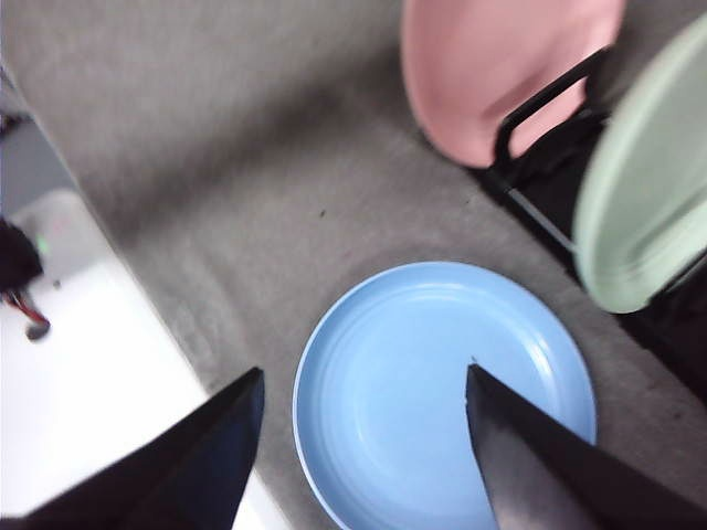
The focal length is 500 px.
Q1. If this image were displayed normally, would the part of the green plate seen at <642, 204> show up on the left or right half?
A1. right

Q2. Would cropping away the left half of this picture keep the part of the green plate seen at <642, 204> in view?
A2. yes

